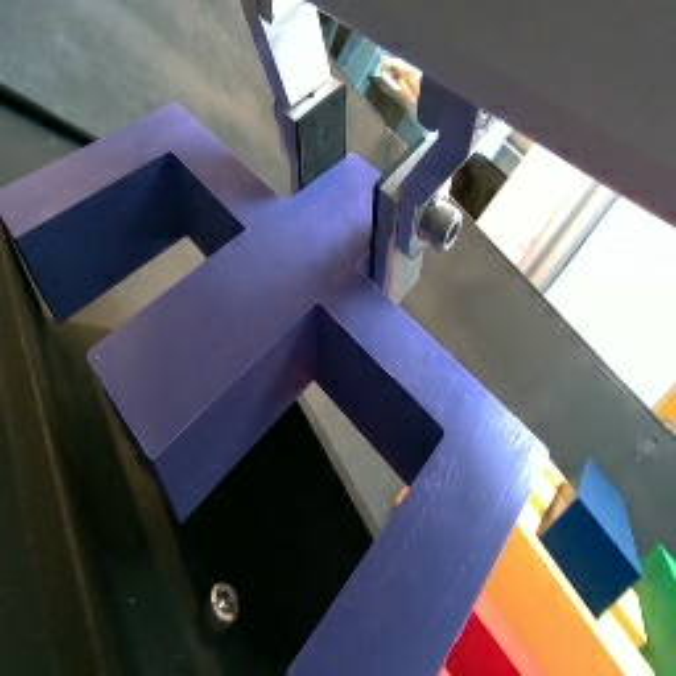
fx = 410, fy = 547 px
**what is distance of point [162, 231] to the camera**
15.3 cm

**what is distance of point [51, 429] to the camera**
9.3 cm

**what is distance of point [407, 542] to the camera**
8.4 cm

